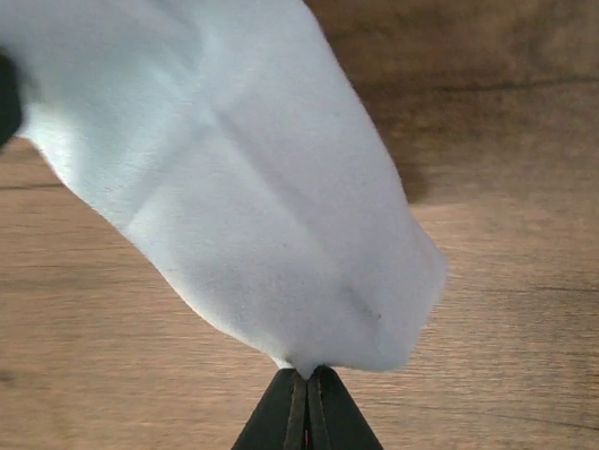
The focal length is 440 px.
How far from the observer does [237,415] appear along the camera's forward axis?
0.594ft

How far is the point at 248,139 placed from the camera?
0.301 ft

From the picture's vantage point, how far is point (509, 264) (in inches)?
5.26

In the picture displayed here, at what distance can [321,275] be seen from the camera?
0.089m

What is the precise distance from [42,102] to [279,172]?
0.159 feet

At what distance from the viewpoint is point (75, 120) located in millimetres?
91

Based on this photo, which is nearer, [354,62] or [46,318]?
[354,62]

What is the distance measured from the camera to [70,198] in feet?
0.505

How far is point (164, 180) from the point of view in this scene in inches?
3.86

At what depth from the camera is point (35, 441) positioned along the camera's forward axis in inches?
8.47

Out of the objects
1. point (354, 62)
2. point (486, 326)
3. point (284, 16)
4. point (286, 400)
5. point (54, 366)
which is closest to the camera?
point (286, 400)

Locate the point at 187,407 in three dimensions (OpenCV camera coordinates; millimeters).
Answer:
(-48, 78, 185)

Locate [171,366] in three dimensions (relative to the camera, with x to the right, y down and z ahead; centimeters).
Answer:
(-5.2, 5.8, 17.7)

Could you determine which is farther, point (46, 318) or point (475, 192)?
point (46, 318)

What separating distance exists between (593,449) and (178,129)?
0.176m

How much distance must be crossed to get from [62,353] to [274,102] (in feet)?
0.514

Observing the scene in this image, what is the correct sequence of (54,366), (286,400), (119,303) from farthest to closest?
(54,366) → (119,303) → (286,400)

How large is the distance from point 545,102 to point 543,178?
0.021m

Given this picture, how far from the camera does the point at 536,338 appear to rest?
14.2cm

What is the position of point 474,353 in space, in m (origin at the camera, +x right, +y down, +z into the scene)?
(0.059, 0.044, 0.148)

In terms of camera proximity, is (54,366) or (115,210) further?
(54,366)

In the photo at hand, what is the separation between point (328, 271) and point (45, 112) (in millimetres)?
64

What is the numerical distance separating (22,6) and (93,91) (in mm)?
19
